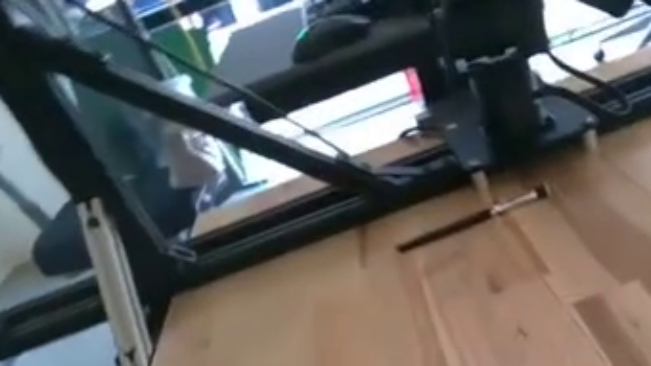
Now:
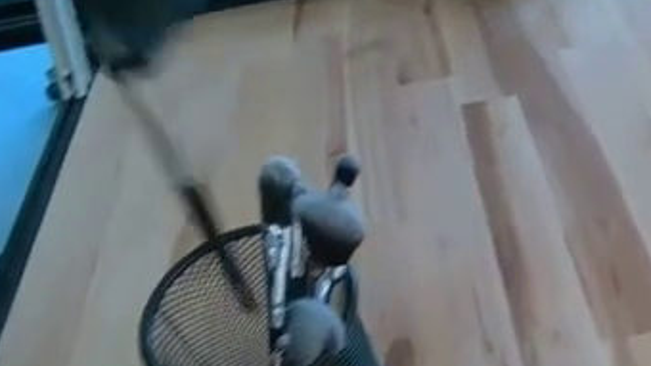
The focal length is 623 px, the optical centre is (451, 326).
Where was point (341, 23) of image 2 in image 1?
[411, 243]
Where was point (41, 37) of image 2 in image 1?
[104, 316]
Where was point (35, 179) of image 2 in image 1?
out of view
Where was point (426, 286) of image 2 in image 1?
out of view
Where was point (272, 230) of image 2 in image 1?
out of view
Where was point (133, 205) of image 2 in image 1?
out of view
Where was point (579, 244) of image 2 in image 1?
out of view
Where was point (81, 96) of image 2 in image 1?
out of view
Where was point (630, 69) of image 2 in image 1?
out of view
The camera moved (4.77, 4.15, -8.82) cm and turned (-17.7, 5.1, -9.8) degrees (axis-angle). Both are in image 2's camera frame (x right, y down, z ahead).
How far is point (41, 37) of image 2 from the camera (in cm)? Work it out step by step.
In image 1: (104, 316)
Lens distortion: too large to triangulate
Depth ≈ 60.3 cm
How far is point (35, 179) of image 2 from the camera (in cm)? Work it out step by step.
In image 1: out of view, so can't triangulate
Depth ≈ 47.8 cm
